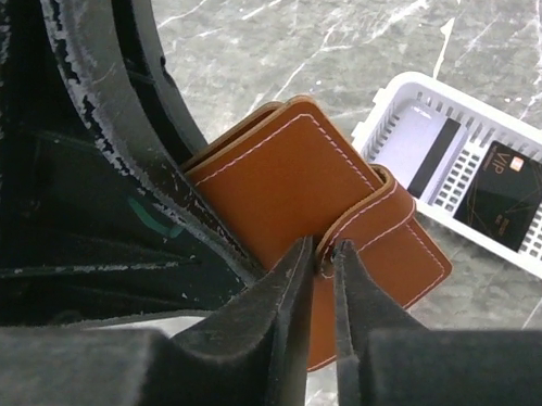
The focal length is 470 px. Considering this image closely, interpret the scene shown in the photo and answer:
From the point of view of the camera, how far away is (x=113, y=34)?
0.10 meters

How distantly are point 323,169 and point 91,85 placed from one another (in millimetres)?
60

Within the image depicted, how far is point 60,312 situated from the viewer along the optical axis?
0.14 m

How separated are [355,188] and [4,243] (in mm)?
85

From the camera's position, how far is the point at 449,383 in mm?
30

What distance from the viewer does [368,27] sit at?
441 millimetres

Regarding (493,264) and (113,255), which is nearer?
(113,255)

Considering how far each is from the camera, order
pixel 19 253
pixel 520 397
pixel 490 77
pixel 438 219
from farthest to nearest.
pixel 490 77 → pixel 438 219 → pixel 19 253 → pixel 520 397

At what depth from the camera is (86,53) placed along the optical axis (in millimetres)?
86

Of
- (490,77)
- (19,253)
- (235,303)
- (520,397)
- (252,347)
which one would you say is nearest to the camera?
(520,397)

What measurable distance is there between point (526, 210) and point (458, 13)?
20.7 centimetres

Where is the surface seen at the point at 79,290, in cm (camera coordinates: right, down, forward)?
(-5.1, 2.4, 13.8)

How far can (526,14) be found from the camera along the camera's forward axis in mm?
423

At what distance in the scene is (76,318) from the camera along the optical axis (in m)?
0.14

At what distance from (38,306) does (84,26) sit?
82 mm

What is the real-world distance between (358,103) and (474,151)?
0.11 metres

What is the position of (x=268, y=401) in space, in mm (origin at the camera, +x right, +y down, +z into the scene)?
(0, 27, 65)

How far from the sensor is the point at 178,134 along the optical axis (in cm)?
12.8

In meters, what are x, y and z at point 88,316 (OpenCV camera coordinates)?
(-0.050, 0.032, 0.141)

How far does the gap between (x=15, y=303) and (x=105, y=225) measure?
3.1 cm

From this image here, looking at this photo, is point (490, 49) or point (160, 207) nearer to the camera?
point (160, 207)

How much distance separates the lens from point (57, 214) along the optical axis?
0.12 m

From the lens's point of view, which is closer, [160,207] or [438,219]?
[160,207]
